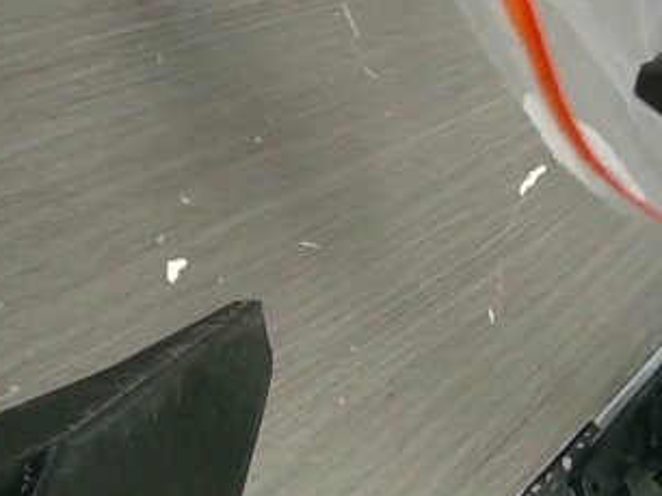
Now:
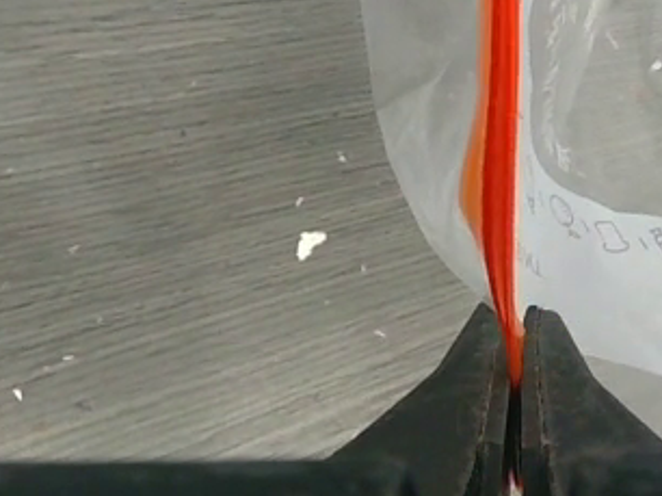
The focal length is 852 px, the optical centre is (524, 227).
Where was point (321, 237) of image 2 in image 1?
[183, 262]
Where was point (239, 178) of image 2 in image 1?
[111, 230]
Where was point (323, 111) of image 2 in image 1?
[163, 168]
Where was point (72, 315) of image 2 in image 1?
[10, 355]
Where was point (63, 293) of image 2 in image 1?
[0, 340]
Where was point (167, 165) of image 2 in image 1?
[55, 230]
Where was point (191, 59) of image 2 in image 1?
[55, 148]
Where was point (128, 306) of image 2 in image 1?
[50, 340]
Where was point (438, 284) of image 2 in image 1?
[280, 281]
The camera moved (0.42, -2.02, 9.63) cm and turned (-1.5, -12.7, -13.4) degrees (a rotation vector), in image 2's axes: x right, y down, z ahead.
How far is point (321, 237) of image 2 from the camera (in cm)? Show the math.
Same point in image 1: (183, 262)
Lens distortion: small
Corrected for the turn = (183, 262) rotated by (1.5, 12.7, 13.4) degrees = (389, 184)
Disparity in x = 389 − 321 = 68 px
Pixels from centre = 389 − 524 = -135 px
Depth = (focal length × move right − pixels from centre × move ahead) / disparity = (852 × 0.42 − (-135) × 9.63) / 68 = (357.84 − (-1300.05)) / 68 = 1657.89 / 68 = 24.4 cm
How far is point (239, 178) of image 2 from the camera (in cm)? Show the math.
Same point in image 1: (111, 230)
Lens distortion: small
Corrected for the turn = (111, 230) rotated by (1.5, 12.7, 13.4) degrees = (335, 141)
Disparity in x = 335 − 239 = 96 px
Pixels from centre = 335 − 524 = -189 px
Depth = (focal length × move right − pixels from centre × move ahead) / disparity = (852 × 0.42 − (-189) × 9.63) / 96 = (357.84 − (-1820.07)) / 96 = 2177.91 / 96 = 22.7 cm
